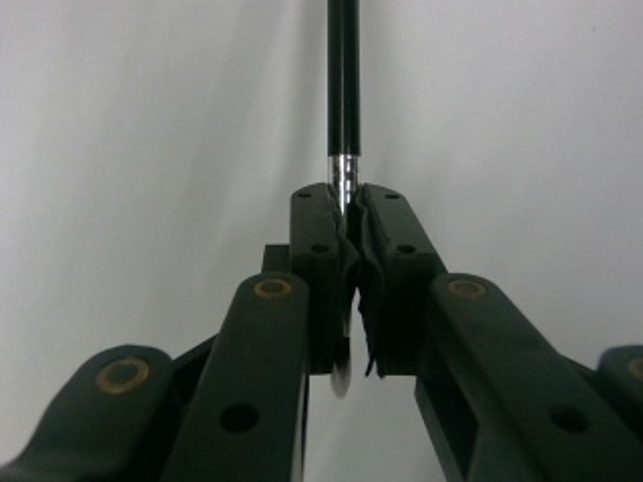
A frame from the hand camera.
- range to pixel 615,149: 13.0 centimetres.
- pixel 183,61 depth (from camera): 12.6 centimetres.
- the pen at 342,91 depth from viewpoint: 9.1 centimetres.
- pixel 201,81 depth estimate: 12.7 centimetres.
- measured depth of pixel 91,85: 12.7 centimetres.
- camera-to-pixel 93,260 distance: 14.0 centimetres.
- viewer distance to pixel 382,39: 12.4 centimetres.
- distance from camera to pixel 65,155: 13.2 centimetres.
